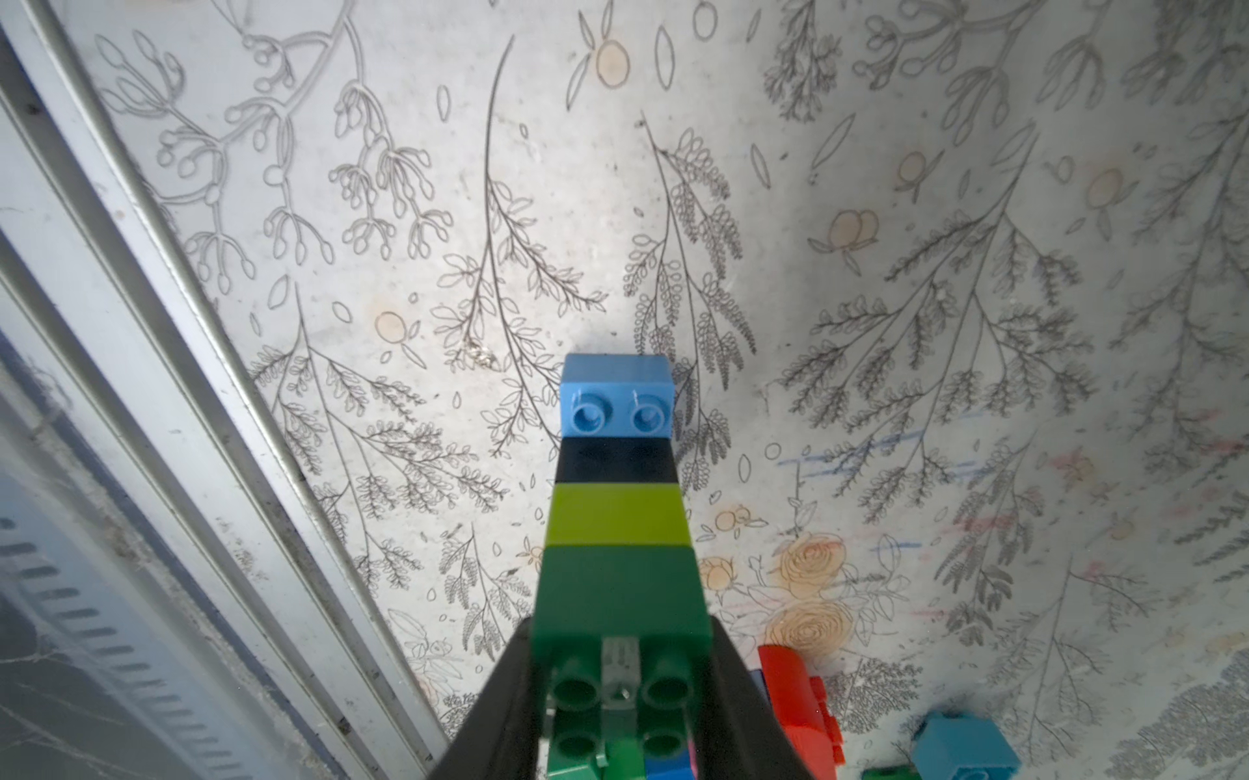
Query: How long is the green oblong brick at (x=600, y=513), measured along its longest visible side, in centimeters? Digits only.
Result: 3.1
